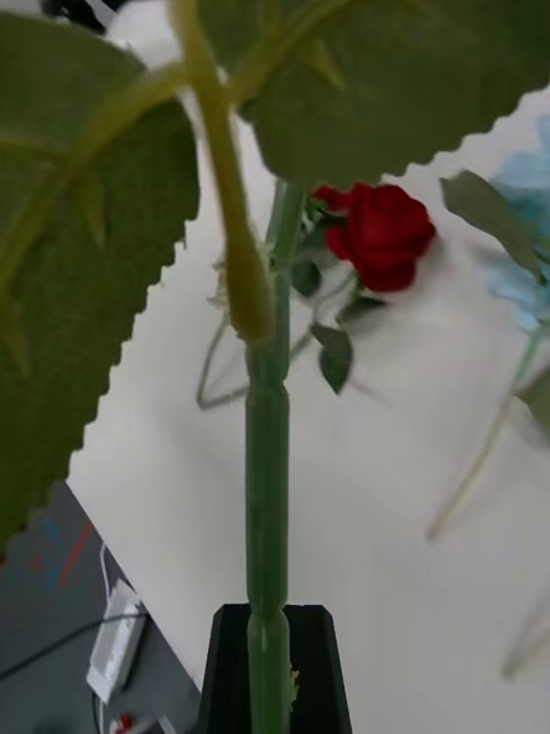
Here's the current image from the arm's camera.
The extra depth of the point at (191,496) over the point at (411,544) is 0.148 m.
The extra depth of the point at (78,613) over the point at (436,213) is 1.254 m.
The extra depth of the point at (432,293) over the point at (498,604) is 0.084 m.
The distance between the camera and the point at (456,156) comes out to 0.429 m.
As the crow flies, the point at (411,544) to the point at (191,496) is 0.244 m.
